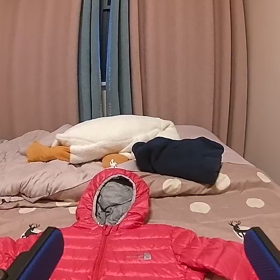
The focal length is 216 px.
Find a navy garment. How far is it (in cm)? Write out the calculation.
Position in the image: (180, 157)
Endpoints: (133, 145), (221, 164)
Apparent size = sqrt((221 - 133)^2 + (164 - 145)^2) = 90 px
Actual size: about 31.9 cm
Distance from the camera = focal length * actual size / apparent size = 216 * 31.9 / 90 = 76.6 cm
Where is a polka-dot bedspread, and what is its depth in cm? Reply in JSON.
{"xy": [257, 215], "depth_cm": 58.4}
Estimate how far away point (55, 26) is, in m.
1.12
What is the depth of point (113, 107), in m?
1.35
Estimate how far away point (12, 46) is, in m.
1.11
